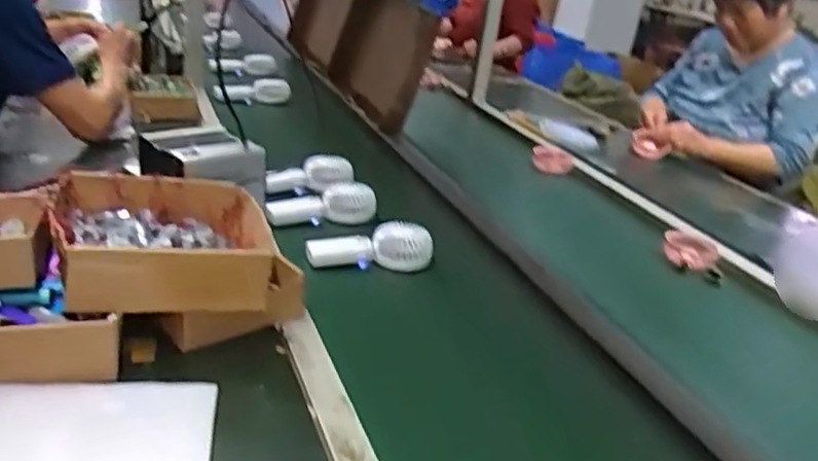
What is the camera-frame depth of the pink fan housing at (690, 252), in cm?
123.7
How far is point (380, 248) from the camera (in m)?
1.062
